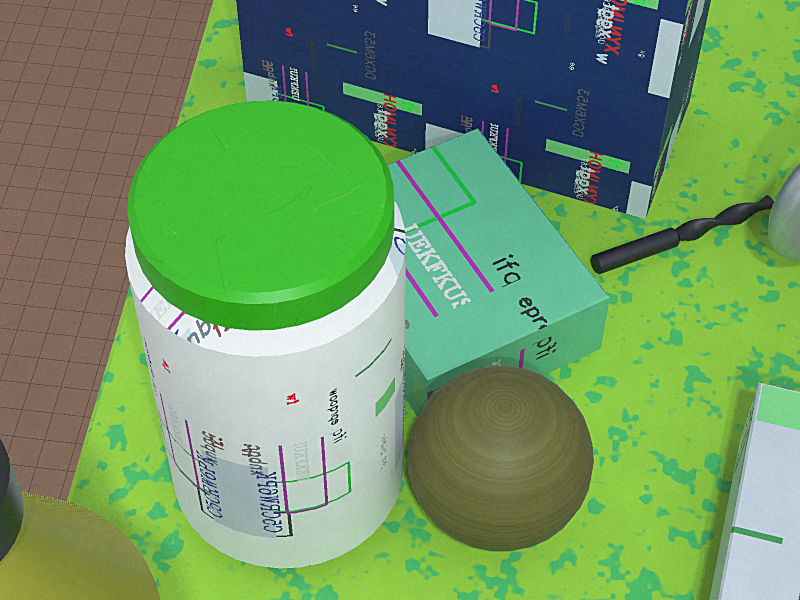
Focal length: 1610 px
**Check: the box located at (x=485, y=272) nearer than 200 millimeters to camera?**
No.

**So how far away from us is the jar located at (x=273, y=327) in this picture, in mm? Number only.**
400

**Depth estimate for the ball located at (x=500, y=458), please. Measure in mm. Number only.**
466

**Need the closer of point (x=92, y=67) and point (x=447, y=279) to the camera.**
point (x=447, y=279)

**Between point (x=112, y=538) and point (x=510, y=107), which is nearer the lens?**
point (x=112, y=538)

